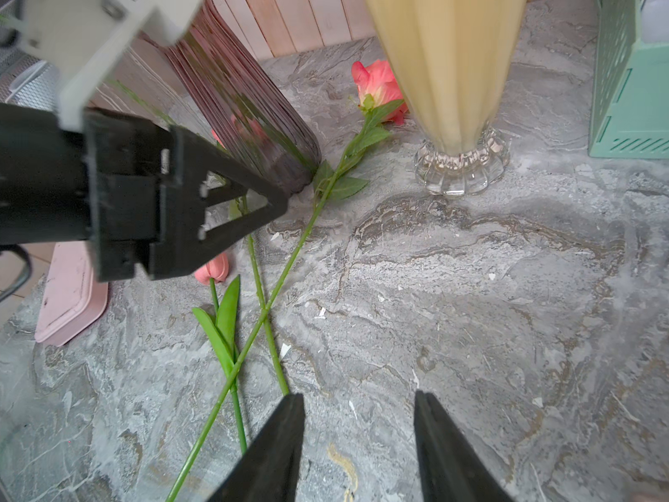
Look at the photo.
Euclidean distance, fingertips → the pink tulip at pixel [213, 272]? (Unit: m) About 0.284 meters straight-line.
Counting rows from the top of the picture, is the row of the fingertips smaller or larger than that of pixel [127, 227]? The row number is larger for the fingertips.
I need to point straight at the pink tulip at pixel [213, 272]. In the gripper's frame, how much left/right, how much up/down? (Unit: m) It's 0.171 meters to the left and 0.081 meters down.
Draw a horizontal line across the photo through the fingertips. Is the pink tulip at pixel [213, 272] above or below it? In the photo, the pink tulip at pixel [213, 272] is above the fingertips.
